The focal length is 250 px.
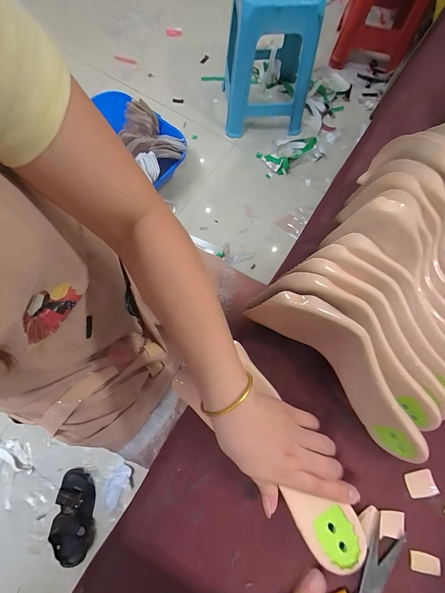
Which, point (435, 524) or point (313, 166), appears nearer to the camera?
point (435, 524)

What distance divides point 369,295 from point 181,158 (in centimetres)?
99.0

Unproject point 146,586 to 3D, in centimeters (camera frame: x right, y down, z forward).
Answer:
(-8.0, 30.6, 26.4)

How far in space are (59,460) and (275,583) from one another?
3.059 ft

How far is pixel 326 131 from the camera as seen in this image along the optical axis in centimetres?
124.4

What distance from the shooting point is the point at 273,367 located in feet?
1.066

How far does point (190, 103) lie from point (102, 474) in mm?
1689

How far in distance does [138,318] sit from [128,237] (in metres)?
0.206

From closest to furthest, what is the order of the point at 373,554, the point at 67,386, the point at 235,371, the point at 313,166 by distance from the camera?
the point at 235,371
the point at 373,554
the point at 67,386
the point at 313,166

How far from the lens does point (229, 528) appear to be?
27.7 centimetres

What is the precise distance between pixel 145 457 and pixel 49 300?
0.836ft

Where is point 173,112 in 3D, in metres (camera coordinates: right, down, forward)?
(-0.253, -0.952, 1.294)

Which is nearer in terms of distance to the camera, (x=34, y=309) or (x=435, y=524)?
(x=34, y=309)

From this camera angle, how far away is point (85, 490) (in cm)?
85.3

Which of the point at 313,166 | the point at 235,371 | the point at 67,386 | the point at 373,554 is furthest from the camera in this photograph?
the point at 313,166

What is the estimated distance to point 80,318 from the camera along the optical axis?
1.009ft

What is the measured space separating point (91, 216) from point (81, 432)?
1.030 feet

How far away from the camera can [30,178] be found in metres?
0.172

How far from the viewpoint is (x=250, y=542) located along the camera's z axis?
0.273m

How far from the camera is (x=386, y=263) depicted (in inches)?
10.97

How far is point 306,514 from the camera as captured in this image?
0.248m

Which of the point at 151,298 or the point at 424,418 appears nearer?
the point at 151,298

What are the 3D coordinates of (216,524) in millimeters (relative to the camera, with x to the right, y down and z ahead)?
(-7, 253, 278)
